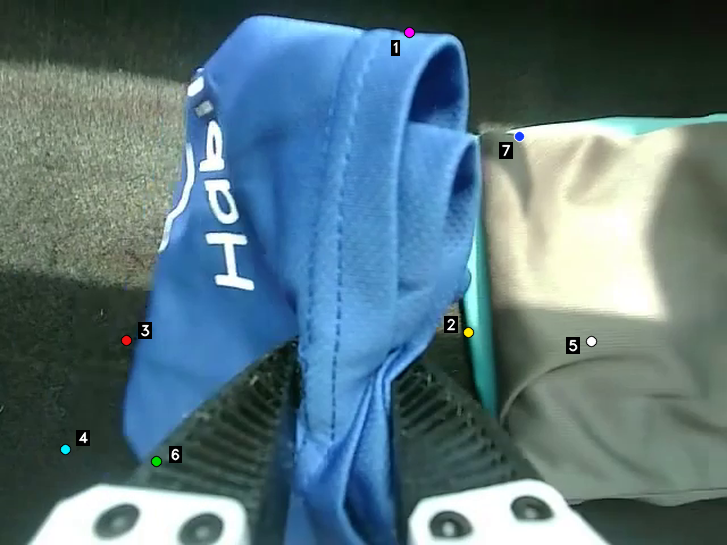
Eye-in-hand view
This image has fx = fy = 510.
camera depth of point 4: 24.1 cm
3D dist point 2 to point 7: 8.9 cm
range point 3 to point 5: 20.3 cm
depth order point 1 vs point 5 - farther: point 1
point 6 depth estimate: 8.5 cm
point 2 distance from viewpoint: 23.5 cm
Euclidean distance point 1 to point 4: 25.8 cm
